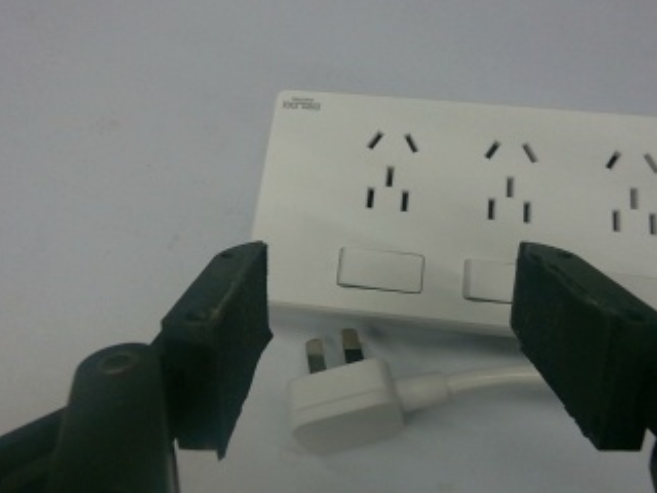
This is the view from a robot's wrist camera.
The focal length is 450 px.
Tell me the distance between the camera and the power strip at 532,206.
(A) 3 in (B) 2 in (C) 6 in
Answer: C
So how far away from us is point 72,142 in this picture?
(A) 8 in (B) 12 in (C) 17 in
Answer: A
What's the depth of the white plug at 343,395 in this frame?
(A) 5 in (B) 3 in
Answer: A
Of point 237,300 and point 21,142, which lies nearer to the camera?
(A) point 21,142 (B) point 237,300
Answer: B
